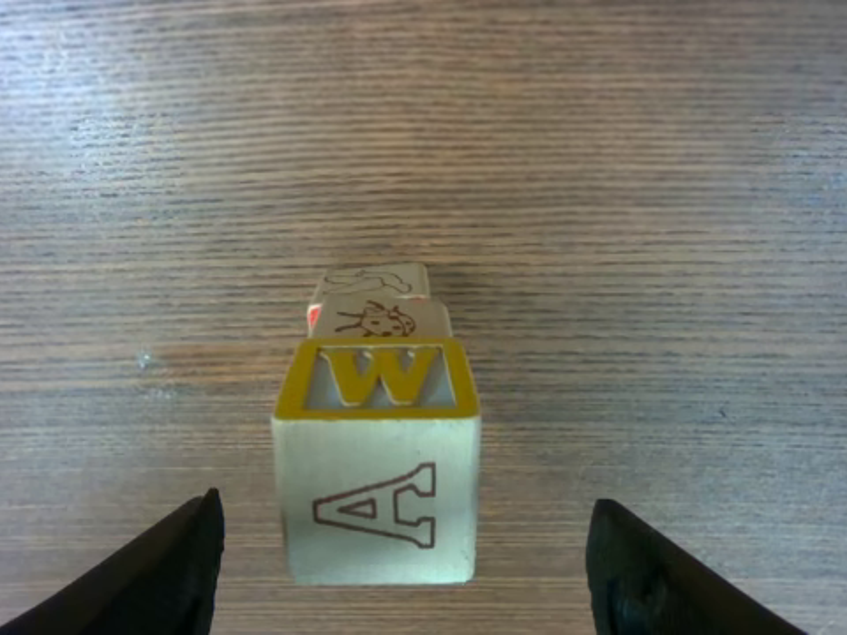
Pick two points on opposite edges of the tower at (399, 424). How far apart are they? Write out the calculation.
True size ≈ 3.0 cm
Endpoints: (272, 424), (480, 424)
Apparent size = 480 − 272 = 208 px
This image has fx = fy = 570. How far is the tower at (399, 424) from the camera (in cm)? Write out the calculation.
Depth = focal length × true size ÷ apparent size = 570 × 3.0 ÷ 208 = 8.2 cm
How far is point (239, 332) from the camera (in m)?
0.17
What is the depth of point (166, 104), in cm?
15.0
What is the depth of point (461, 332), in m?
0.17
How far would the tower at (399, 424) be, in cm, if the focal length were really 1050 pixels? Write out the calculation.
Depth = focal length × true size ÷ apparent size = 1050 × 3.0 ÷ 208 = 15.1 cm
